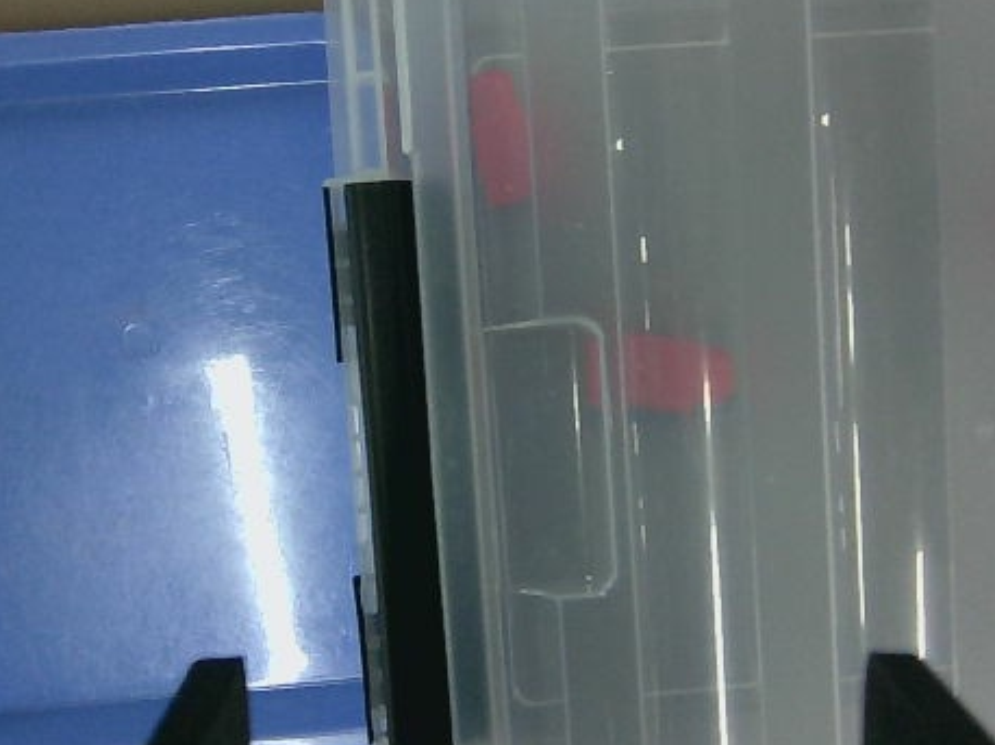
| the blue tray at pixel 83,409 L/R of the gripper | left |
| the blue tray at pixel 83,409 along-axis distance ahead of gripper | 31 centimeters |
